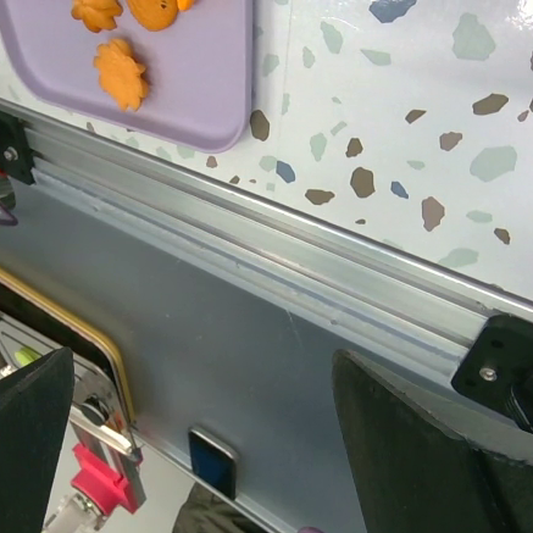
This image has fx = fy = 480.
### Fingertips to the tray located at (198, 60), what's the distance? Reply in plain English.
The separation between the fingertips and the tray located at (198, 60) measures 20.6 centimetres.

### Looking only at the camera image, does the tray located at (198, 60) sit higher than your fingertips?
Yes.

